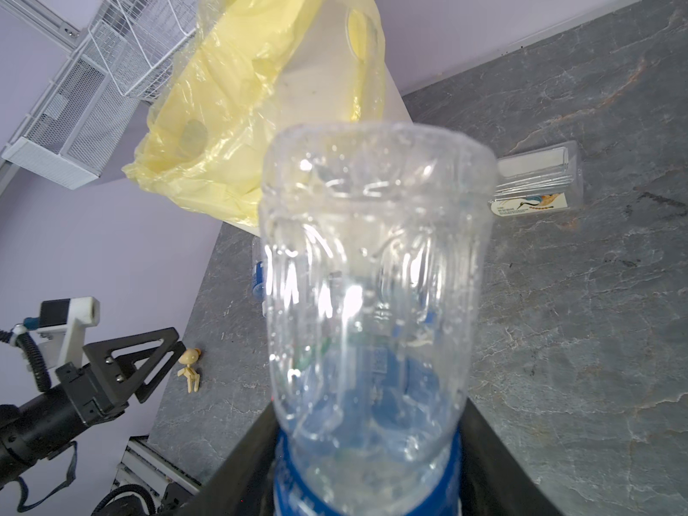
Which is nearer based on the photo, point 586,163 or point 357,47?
point 357,47

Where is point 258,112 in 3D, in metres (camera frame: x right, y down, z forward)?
(-0.053, -0.087, 0.187)

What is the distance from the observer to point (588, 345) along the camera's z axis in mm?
271

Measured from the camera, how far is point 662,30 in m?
0.318

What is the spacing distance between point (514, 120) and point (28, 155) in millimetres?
803

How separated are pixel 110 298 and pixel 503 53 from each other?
90.8 cm

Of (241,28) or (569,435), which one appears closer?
(569,435)

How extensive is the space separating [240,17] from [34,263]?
60.4 cm

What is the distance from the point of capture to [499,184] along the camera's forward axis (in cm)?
32.4

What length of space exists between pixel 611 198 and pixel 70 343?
2.064 ft

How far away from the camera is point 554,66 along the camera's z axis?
0.388m

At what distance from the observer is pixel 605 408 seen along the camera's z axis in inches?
9.85

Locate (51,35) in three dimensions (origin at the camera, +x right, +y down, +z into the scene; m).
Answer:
(-0.597, -0.429, 0.635)

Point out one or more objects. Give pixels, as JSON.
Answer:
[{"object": "clear plastic bottle", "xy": [375, 276]}]

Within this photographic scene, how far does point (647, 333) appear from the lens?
24.7 cm

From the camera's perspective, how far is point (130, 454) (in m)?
0.699

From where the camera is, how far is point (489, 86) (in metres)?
0.445

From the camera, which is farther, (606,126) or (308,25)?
(606,126)
